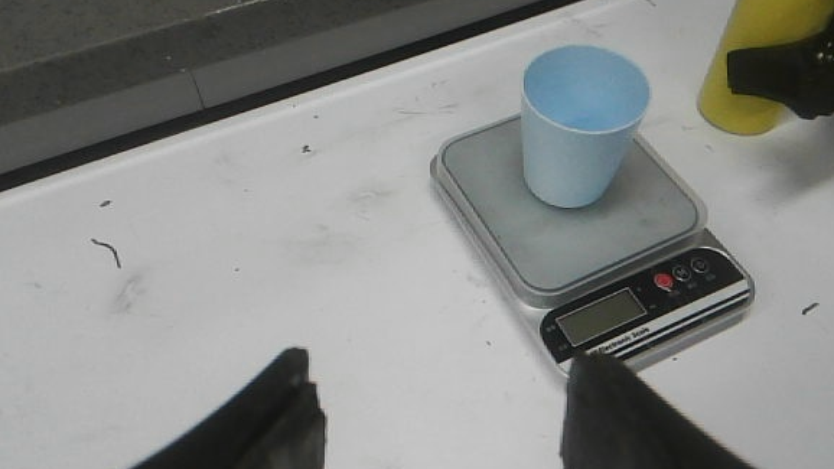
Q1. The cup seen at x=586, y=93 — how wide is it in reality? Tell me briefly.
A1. Edge to edge, the cup seen at x=586, y=93 spans 2.7 inches.

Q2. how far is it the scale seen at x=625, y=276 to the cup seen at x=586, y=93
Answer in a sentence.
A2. The distance separating the scale seen at x=625, y=276 and the cup seen at x=586, y=93 is roughly 4.6 inches.

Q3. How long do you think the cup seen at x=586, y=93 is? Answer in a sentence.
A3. In real life, the cup seen at x=586, y=93 is about 3.9 inches long.

